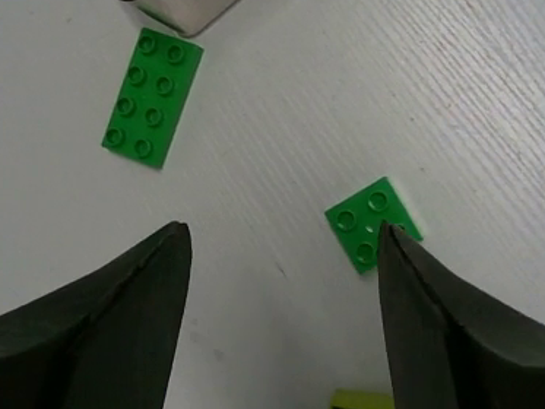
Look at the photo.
Work out whether the spot at (10, 19) or the spot at (301, 165) is the more distant one.
the spot at (10, 19)
Which of the spot at (398, 336) and the spot at (254, 256) is at the greater distance from the camera?
the spot at (254, 256)
distance the spot at (254, 256) and the spot at (211, 95)
roughly 3.2 inches
From the camera, how far is the spot at (271, 102)?
roughly 10.8 inches
how far is the spot at (10, 19) from the spot at (398, 336) in real life
roughly 11.3 inches
Let me know the depth of the spot at (216, 215).
roughly 11.2 inches
